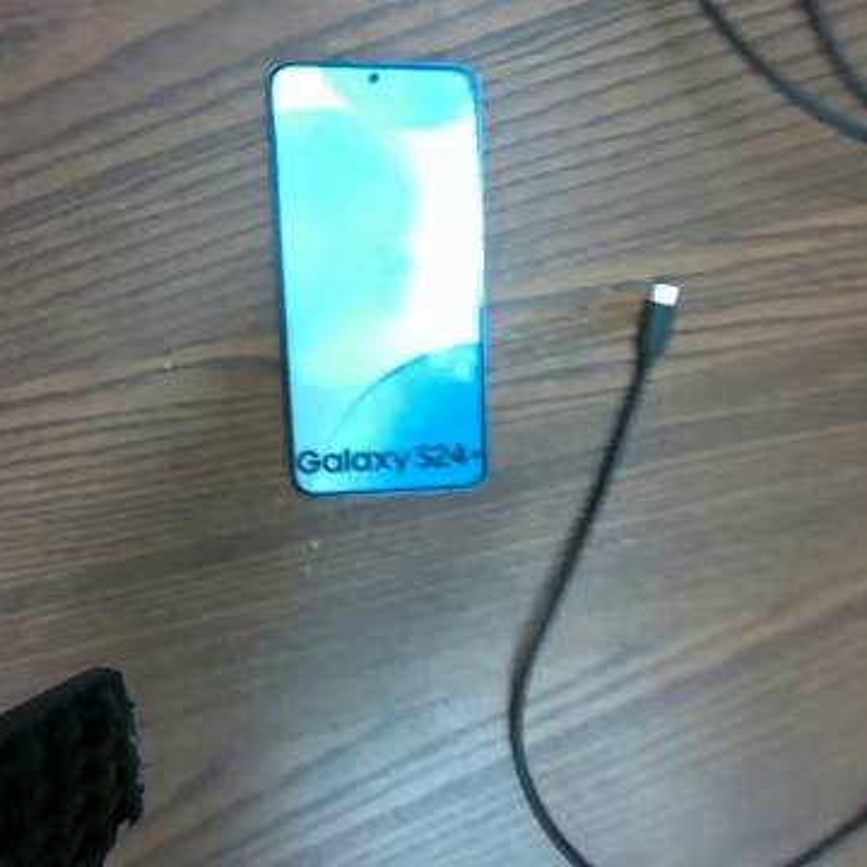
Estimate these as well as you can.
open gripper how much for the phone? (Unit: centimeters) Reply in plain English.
A gripper closing on the phone needs an opening of about 7.4 cm.
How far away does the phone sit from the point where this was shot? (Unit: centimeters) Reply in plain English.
The distance from the camera to the phone is 28.1 cm.
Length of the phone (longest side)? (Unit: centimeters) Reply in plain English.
The estimated length of the phone is 15.6 cm.
